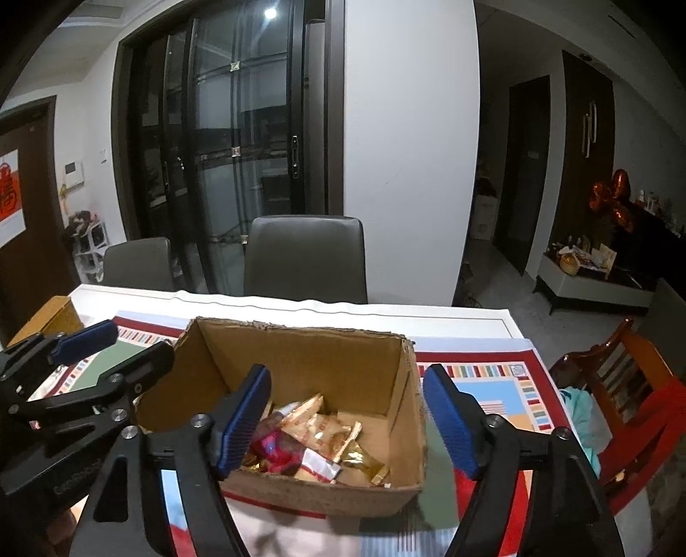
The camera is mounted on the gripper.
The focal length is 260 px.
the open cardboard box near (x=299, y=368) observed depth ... 28.1 centimetres
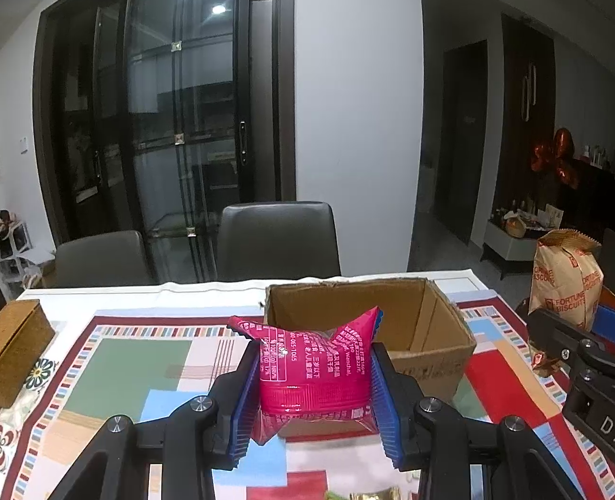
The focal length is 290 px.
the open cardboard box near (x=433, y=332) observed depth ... 38.2 centimetres
